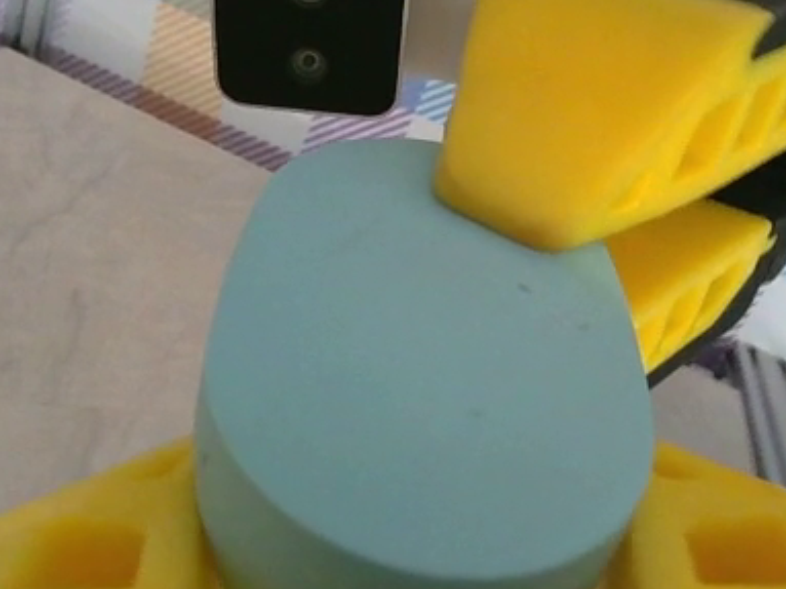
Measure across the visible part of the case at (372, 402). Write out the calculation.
True size ≈ 3.8 cm
Opposite edges: (198, 402), (651, 402)
Size in pixels = 651 − 198 = 453 px
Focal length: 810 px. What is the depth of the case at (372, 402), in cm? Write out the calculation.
Depth = focal length × true size ÷ size in pixels = 810 × 3.8 ÷ 453 = 6.8 cm
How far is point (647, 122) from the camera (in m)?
0.09
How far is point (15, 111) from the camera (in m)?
0.64
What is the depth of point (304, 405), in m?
0.06
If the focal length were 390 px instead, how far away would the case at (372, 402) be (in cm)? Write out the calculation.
Depth = focal length × true size ÷ size in pixels = 390 × 3.8 ÷ 453 = 3.3 cm
